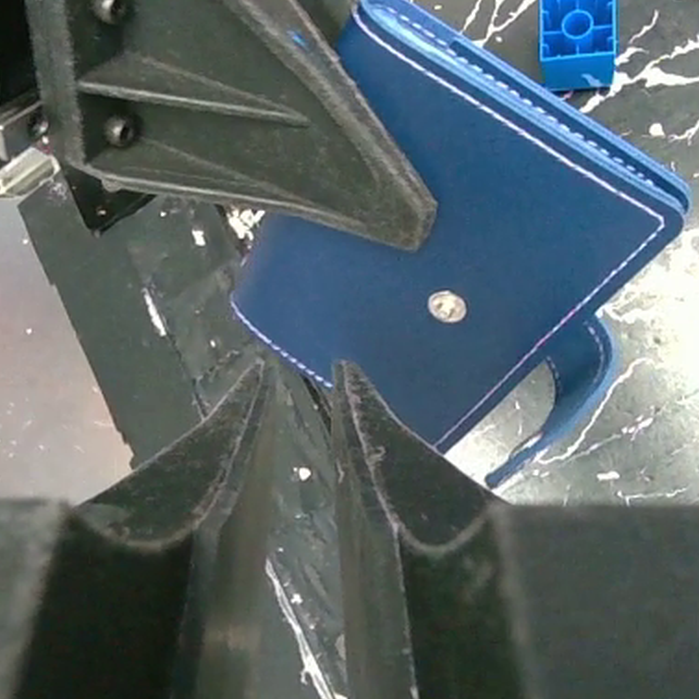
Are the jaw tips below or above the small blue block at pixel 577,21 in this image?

below

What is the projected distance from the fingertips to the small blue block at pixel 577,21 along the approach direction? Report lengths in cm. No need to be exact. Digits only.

22

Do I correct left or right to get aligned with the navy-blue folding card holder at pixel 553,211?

right

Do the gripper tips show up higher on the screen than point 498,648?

yes

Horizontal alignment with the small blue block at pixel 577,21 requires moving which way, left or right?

right

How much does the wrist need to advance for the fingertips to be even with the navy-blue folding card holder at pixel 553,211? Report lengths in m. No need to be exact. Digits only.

0.02

